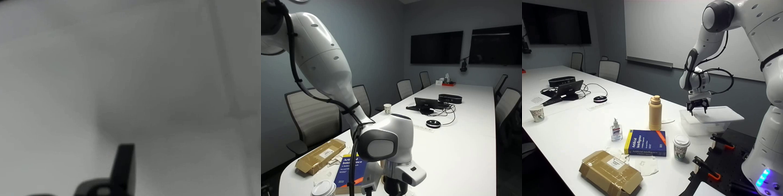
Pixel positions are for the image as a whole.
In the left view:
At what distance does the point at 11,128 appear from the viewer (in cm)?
18.4

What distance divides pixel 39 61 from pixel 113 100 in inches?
1.57

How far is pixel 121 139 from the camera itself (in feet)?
0.559

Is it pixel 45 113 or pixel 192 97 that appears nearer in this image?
pixel 192 97

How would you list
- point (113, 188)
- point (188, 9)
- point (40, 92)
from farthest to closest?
1. point (40, 92)
2. point (188, 9)
3. point (113, 188)

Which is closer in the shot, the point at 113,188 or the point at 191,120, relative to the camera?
the point at 113,188

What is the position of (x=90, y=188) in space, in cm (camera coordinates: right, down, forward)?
(-1.3, 3.0, 11.7)

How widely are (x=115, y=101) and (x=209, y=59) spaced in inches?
1.88

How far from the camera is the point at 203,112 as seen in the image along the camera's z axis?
15.7 centimetres

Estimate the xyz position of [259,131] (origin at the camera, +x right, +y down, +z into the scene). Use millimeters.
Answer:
(57, 15, 152)

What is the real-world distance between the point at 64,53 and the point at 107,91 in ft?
0.087

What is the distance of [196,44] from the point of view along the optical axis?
0.152m

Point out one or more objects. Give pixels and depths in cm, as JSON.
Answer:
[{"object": "lid", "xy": [45, 135], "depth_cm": 18.0}]

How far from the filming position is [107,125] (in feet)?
0.560

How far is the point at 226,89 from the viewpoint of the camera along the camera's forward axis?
0.500 ft

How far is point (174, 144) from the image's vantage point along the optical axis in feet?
0.536

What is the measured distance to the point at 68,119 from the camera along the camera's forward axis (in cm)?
17.5
